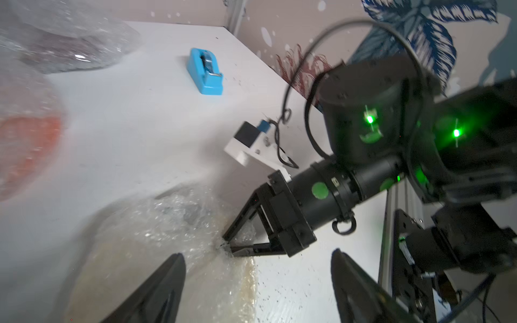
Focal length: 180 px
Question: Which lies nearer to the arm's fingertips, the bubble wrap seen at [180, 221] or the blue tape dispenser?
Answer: The bubble wrap.

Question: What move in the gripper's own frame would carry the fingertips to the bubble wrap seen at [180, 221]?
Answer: Left 0.093 m; down 0.073 m; forward 0.100 m.

